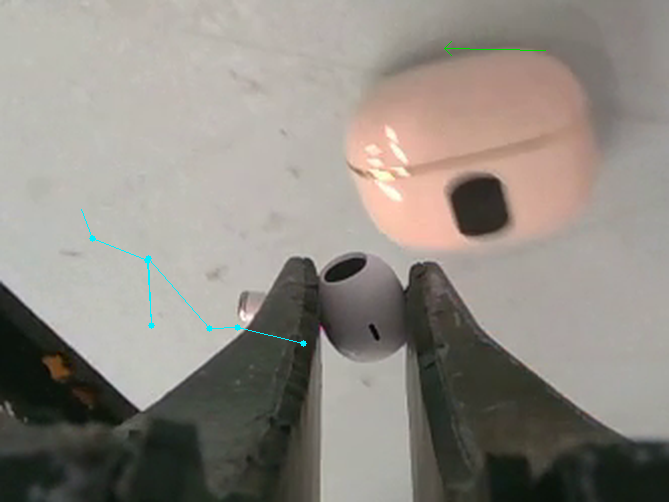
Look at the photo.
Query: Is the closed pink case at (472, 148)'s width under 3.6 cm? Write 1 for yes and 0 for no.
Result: 0
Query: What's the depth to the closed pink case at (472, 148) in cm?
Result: 18.1
